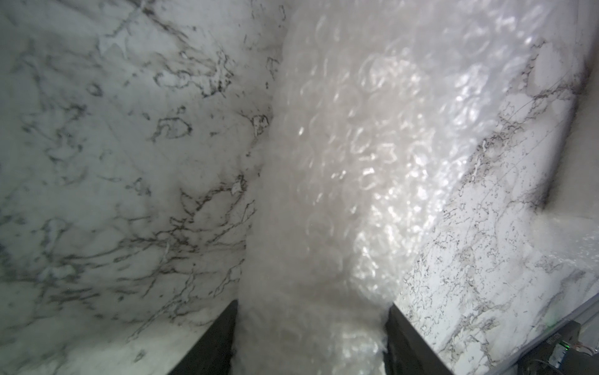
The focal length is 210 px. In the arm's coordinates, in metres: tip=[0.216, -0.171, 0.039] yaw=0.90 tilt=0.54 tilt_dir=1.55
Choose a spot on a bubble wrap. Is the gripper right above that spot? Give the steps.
Bubble wrap: pixel (396, 73)
Going straight down, the gripper lands at: (281, 274)
Offset right in the picture ≈ 0.011 m
Offset up in the picture ≈ 0.084 m
Picture right, in the arm's axes = (cos(yaw), sin(yaw)) = (cos(0.90), sin(0.90)) = (0.622, 0.783)
Picture up, in the arm's axes = (-sin(yaw), cos(yaw)) = (-0.783, 0.622)
Move = offset right × picture right + offset up × picture up = 0.011 × (0.622, 0.783) + 0.084 × (-0.783, 0.622) = (-0.059, 0.061) m
Target = tip + move = (0.216, -0.171) + (-0.059, 0.061) = (0.157, -0.110) m
Distance to move = √((-0.059)² + 0.061²) = 0.085 m
Lined up (within 0.02 m)? 0.085 ≥ 0.02, so no
